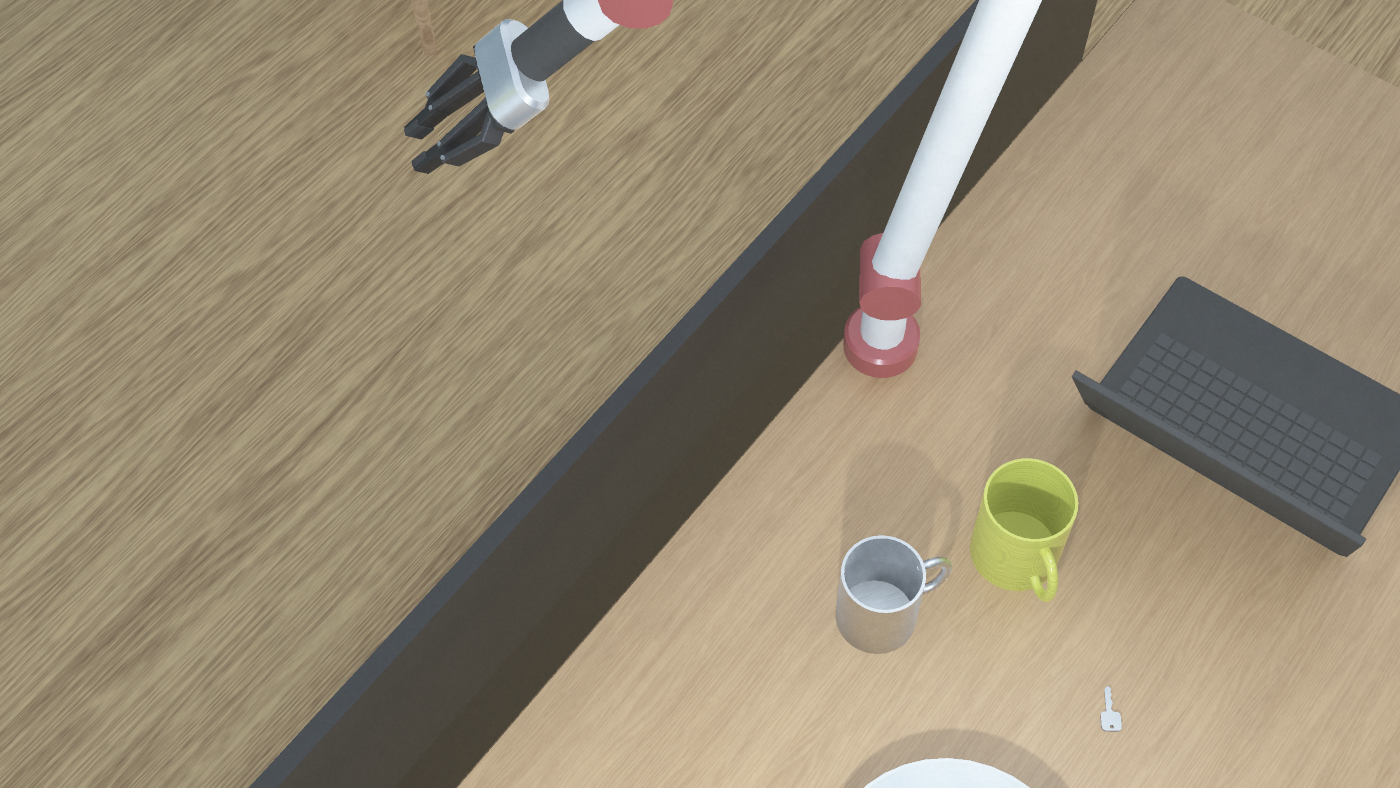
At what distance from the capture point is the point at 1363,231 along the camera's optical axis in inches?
77.12

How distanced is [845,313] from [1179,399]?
45.7 cm

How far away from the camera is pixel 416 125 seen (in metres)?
1.619

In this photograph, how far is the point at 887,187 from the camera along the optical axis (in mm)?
1989

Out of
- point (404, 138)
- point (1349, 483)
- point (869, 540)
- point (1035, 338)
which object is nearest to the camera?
point (869, 540)

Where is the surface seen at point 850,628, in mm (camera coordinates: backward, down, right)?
(-1678, 232, 149)

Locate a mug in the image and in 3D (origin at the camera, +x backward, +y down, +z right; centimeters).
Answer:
(883, 587), at (-173.5, 19.8, 18.8)

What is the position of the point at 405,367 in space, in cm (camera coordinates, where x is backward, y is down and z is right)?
(-292.4, -4.6, -50.8)

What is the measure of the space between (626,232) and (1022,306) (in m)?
1.268

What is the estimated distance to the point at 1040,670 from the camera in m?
1.691

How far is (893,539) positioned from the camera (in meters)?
1.654

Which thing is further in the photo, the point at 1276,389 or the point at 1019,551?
the point at 1276,389

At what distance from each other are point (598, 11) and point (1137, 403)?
0.754 m

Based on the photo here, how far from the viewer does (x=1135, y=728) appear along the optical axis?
1.658 m

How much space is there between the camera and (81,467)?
283.4 cm

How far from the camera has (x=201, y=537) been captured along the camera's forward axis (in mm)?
2763

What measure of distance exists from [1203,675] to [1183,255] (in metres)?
0.513
